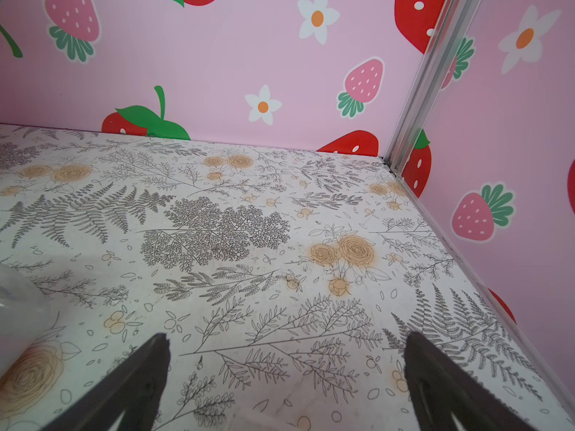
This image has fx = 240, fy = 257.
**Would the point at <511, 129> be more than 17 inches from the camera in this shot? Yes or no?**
no

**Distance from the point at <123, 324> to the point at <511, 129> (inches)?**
17.4 inches

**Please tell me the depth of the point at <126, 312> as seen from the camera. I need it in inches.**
7.6 inches

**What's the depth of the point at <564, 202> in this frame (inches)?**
9.3 inches

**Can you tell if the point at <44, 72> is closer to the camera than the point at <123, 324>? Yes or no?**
no

